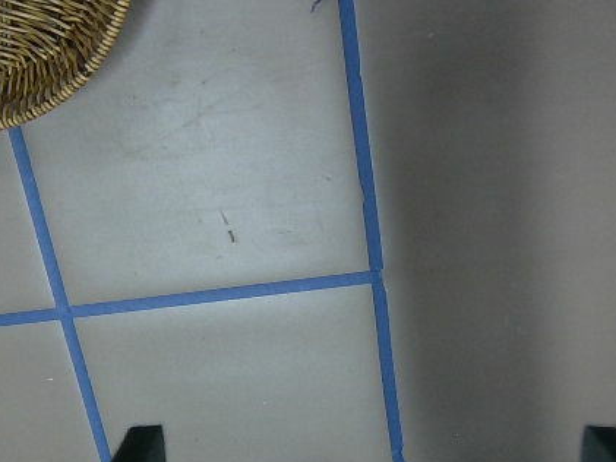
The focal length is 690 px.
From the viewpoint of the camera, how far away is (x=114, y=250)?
50.7 cm

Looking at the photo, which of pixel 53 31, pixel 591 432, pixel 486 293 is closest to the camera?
pixel 591 432

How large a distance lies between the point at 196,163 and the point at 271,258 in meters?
0.088

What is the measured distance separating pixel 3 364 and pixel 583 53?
0.488 m

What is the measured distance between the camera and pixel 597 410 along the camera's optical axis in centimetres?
53.6

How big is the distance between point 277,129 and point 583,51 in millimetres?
207

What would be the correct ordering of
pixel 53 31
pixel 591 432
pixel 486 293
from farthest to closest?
pixel 486 293 > pixel 53 31 > pixel 591 432

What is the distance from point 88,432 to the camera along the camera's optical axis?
1.859 ft

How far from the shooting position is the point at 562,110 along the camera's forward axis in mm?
455

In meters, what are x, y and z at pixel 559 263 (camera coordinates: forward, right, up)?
(0.494, 0.182, -0.024)

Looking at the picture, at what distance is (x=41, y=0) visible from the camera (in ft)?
1.439

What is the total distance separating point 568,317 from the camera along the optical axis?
50.9 centimetres

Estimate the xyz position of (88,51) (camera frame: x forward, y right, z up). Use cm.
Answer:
(42.4, -13.7, 11.2)

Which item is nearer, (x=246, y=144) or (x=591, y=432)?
(x=591, y=432)

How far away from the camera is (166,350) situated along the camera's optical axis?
536 millimetres

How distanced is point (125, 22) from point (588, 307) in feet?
1.264

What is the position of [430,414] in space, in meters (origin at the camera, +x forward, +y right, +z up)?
(0.544, 0.098, -0.146)

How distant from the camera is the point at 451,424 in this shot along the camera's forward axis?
547mm

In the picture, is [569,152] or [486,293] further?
[486,293]

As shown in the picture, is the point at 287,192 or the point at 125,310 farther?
the point at 125,310

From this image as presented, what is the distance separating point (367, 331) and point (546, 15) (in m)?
0.255

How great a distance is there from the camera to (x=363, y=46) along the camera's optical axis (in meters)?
0.446

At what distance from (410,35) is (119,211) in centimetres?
23.8
